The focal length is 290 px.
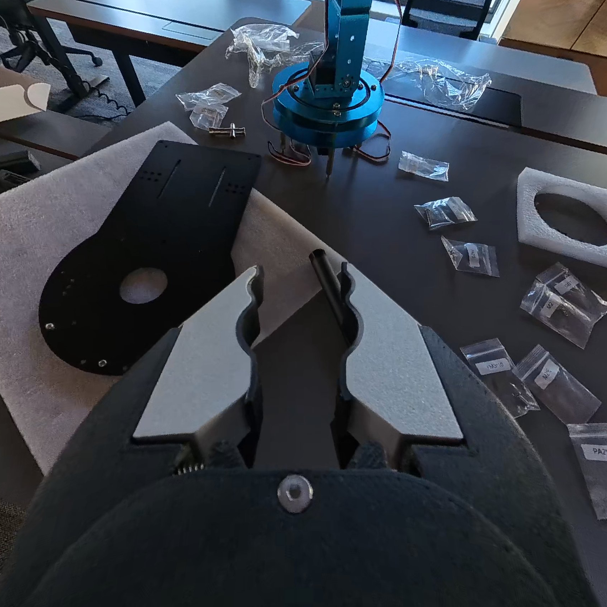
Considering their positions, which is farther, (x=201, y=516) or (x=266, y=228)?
(x=266, y=228)

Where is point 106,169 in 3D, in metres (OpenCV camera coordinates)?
(-0.225, -0.154, 0.324)

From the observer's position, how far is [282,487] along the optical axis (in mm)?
53

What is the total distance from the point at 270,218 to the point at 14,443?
0.887ft

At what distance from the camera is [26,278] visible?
0.257m

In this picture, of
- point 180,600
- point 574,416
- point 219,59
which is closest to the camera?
point 180,600

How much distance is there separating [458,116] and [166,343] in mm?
534

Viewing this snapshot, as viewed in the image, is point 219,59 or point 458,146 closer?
point 458,146

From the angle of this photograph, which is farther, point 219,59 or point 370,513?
point 219,59

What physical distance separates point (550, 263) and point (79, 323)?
0.455 meters

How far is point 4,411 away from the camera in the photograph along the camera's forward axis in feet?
0.696

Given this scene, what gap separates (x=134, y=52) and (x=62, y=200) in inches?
68.04

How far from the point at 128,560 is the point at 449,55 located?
1.920m

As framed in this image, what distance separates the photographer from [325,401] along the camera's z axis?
0.229 m

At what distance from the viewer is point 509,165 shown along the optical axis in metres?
0.376

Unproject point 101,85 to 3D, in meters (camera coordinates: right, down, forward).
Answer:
(-1.577, -1.717, 2.186)

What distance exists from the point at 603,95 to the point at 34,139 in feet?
11.486

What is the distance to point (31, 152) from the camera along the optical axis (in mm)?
836

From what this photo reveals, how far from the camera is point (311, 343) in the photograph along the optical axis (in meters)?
0.249

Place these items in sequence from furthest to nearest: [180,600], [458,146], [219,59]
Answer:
[219,59]
[458,146]
[180,600]

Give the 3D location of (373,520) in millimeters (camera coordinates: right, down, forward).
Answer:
(11, 35, 48)

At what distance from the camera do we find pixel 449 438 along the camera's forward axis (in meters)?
0.063

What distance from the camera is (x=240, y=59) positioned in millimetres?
461
